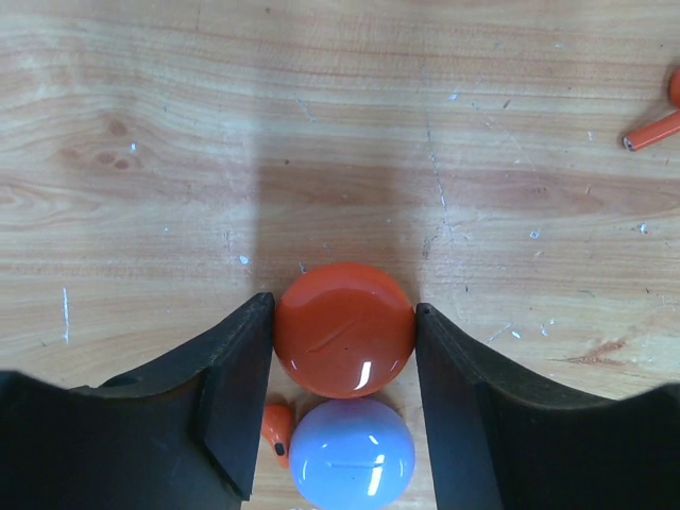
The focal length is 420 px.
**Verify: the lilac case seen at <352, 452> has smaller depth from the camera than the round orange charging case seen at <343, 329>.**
No

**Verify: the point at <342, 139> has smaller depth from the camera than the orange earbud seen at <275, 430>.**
Yes

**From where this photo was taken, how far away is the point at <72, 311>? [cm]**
Roughly 15.3 centimeters

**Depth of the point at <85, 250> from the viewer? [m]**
Roughly 0.146 meters

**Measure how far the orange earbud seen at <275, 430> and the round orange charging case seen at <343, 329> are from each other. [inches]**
Roughly 2.3 inches

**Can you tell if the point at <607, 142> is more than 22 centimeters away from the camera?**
No

